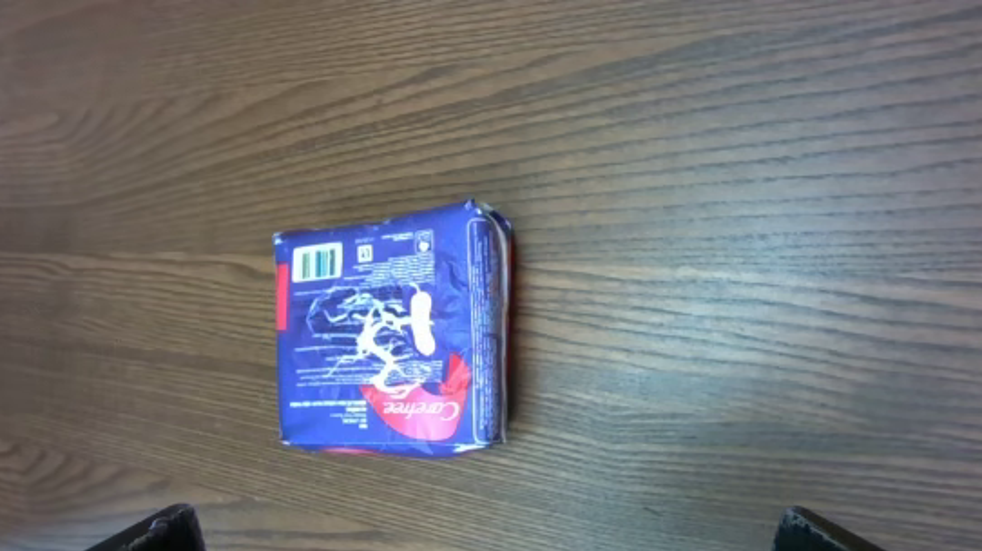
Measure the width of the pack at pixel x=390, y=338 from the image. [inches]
5.1 inches
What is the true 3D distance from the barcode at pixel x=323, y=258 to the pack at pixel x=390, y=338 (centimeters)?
6.1 centimeters
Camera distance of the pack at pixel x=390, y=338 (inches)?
11.5 inches
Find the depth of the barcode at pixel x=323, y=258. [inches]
12.3 inches
